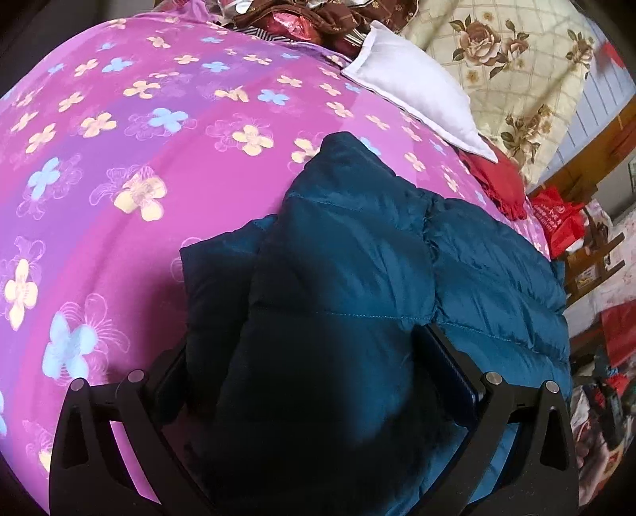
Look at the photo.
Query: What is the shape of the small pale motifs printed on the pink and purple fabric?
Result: Flowers with rounded petals
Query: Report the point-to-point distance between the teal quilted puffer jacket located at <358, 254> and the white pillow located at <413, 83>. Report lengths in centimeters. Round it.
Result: 56
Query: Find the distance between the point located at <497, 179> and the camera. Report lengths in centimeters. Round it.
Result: 45
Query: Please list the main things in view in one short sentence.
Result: A blue quilted garment, a flowered bedspread, a white pillow, assorted fabrics and a black gripper are in view.
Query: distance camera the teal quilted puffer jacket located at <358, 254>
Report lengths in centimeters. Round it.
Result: 10
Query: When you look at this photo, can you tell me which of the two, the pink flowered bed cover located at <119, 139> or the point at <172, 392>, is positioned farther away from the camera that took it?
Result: pink flowered bed cover located at <119, 139>
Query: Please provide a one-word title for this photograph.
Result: Bedroom
